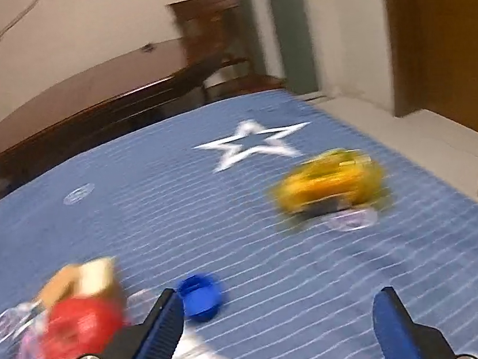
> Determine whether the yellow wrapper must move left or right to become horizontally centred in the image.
left
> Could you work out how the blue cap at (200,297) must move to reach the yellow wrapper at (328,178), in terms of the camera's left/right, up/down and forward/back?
right: 10.9 cm, then up: 9.8 cm, then forward: 5.4 cm
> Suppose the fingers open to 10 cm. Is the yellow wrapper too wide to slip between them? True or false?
false
